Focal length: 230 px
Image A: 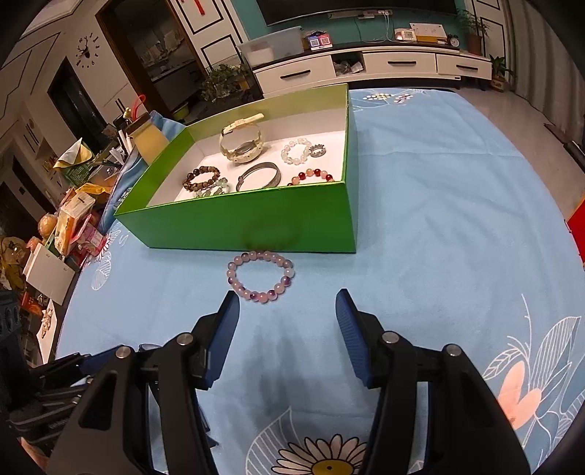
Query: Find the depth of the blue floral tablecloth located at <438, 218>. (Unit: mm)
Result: That's 166 mm.
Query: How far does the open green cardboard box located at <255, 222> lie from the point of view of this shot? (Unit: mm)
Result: Looks like 168 mm.
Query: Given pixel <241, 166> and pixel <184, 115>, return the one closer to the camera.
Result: Pixel <241, 166>, it seems.
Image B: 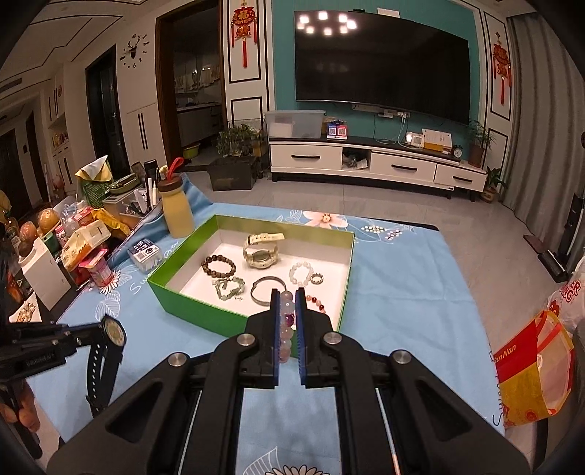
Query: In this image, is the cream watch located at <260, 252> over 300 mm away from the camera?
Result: Yes.
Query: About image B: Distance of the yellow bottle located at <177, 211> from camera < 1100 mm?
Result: Yes.
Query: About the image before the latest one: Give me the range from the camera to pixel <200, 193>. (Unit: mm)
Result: 291 mm.
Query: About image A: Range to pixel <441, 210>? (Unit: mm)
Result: Approximately 170 mm.
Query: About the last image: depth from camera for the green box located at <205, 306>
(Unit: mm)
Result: About 253 mm.
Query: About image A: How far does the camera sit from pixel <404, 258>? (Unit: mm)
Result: Looks like 158 mm.
